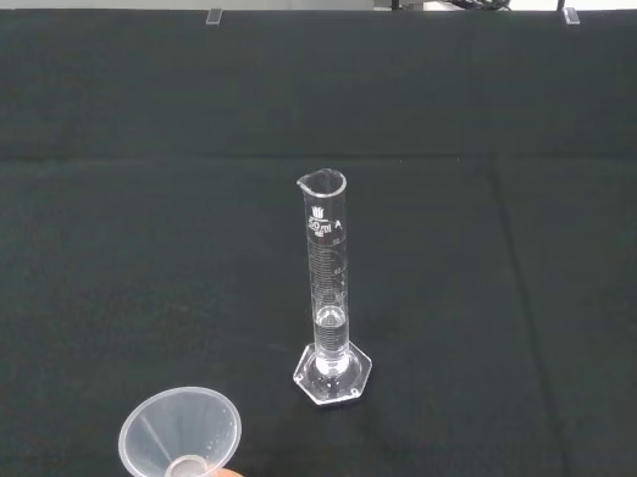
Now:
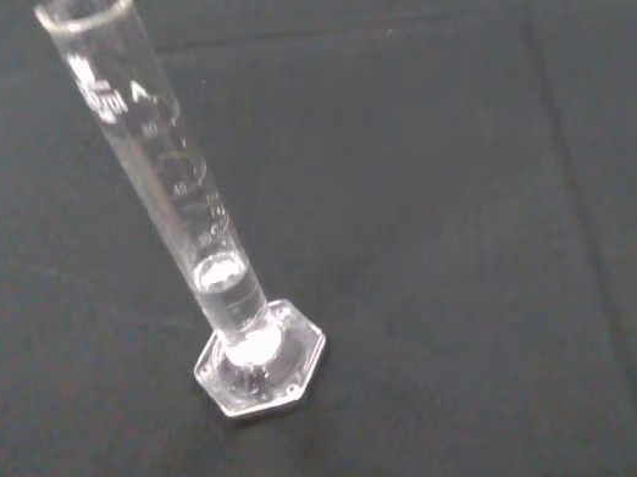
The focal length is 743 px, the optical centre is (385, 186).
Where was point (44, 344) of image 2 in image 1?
[188, 352]
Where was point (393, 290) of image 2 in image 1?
[411, 338]
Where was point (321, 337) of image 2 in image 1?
[370, 363]
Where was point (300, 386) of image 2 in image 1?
[359, 390]
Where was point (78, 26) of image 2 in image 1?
[323, 195]
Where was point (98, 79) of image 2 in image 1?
[324, 218]
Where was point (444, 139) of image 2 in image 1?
[440, 244]
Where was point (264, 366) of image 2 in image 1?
[337, 377]
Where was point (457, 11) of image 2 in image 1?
[446, 154]
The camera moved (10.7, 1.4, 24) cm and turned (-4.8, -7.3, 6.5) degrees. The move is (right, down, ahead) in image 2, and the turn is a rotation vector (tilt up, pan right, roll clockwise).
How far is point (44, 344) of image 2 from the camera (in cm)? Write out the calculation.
In image 1: (188, 352)
Lens distortion: small
With the camera's turn undone = (188, 352) rotated by (4.8, 7.3, -6.5) degrees = (304, 300)
Disparity in x = 304 - 44 = 260 px
Pixels from centre = 304 - 385 = -81 px
Depth = (focal length * move right - pixels from centre * move ahead) / disparity = (743 * 10.7 - (-81) * 24) / 260 = (7950.1 - (-1944)) / 260 = 9894.1 / 260 = 38.1 cm
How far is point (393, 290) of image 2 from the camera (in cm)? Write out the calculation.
In image 1: (411, 338)
Lens distortion: small
With the camera's turn undone = (411, 338) rotated by (4.8, 7.3, -6.5) degrees = (519, 267)
Disparity in x = 519 - 393 = 126 px
Pixels from centre = 519 - 385 = 134 px
Depth = (focal length * move right - pixels from centre * move ahead) / disparity = (743 * 10.7 - 134 * 24) / 126 = (7950.1 - 3216) / 126 = 4734.1 / 126 = 37.6 cm
